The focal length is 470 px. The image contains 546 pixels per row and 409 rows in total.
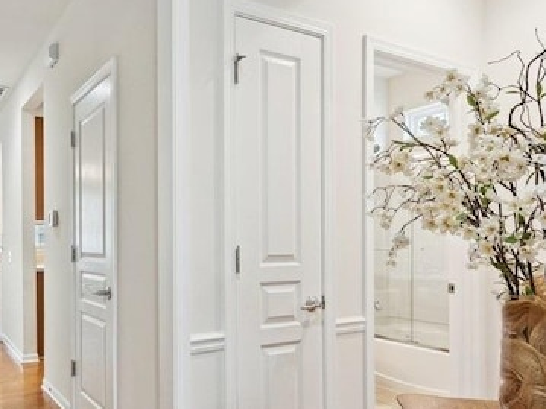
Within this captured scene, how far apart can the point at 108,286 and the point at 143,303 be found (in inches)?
19.2

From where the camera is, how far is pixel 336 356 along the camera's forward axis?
7.17 feet

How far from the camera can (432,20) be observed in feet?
9.25

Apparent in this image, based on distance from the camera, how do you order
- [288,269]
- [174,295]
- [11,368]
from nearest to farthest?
[174,295]
[288,269]
[11,368]

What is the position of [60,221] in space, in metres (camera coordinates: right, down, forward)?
(-1.57, 0.12, 3.25)

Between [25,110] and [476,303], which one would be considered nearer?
[476,303]

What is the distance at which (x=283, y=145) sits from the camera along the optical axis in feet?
6.80

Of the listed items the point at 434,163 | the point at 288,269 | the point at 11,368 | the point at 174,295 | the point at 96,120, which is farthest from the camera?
the point at 11,368

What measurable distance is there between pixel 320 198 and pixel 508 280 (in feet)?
3.66

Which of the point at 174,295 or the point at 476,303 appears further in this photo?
the point at 476,303

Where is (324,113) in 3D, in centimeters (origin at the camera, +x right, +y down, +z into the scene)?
(22, -40, 222)

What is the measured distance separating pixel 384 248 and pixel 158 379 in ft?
9.86

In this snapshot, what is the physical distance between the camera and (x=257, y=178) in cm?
197

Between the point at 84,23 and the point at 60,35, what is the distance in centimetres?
58

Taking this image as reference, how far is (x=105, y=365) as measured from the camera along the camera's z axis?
2451 millimetres

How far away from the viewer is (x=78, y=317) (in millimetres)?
2830

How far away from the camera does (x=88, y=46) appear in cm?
283

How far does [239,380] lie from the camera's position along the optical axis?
185 cm

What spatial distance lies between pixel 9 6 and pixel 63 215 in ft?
4.95

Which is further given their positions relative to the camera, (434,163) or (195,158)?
(195,158)

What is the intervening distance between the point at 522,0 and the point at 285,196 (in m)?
1.93

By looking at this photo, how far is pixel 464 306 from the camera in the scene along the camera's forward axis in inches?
115

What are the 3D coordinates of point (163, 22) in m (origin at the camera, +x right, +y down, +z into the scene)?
(-0.43, -0.69, 1.80)
